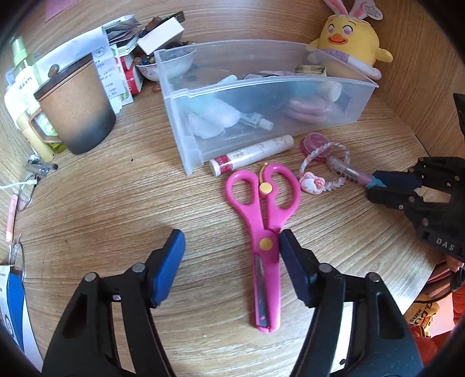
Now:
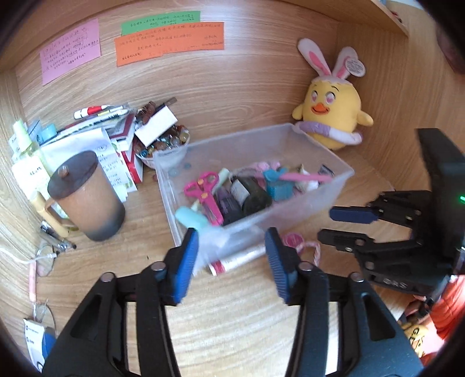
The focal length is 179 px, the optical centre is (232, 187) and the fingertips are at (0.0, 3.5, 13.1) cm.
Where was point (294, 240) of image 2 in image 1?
[319, 140]
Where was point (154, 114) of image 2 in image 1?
[160, 23]
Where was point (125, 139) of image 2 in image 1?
[126, 44]
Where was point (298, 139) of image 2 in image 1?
[316, 56]
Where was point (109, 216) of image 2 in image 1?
[95, 117]
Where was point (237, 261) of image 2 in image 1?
[249, 155]
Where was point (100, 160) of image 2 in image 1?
[96, 67]
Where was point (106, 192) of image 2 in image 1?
[95, 89]
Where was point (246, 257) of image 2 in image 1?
[260, 152]
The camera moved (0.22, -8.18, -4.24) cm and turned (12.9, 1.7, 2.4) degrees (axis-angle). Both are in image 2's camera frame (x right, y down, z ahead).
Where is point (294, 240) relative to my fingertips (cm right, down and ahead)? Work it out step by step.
Same point in image 1: (319, 140)
Lens distortion: too large to triangulate
Depth by eye ≈ 21.7 cm
Right of the camera ≈ 8.1 cm
Down from the camera ≈ 7.0 cm
Offset = (right, down, depth) - fingertips = (8.1, 7.0, 21.7) - (0.0, 3.5, 13.1) = (8.1, 3.5, 8.6) cm
Would the fingertips close on that exact spot? no
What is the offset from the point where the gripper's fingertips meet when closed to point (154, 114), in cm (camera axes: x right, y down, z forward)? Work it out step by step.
Same point in image 1: (160, 23)
Lens distortion: too large to triangulate
Depth by eye ≈ 26.1 cm
Right of the camera ≈ -13.1 cm
Down from the camera ≈ -12.3 cm
Offset = (right, down, depth) - fingertips = (-13.1, -12.3, 26.1) - (0.0, 3.5, 13.1) = (-13.1, -15.8, 13.0) cm
Would the fingertips close on that exact spot? no
